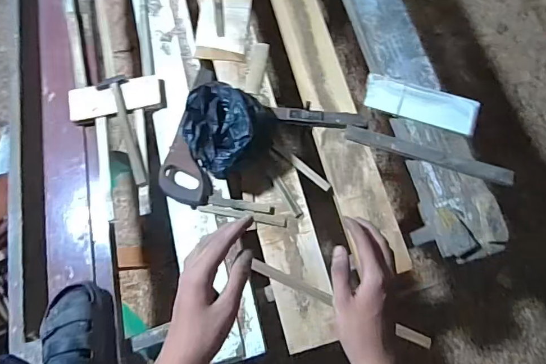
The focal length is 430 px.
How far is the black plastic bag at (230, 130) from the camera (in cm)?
96.5
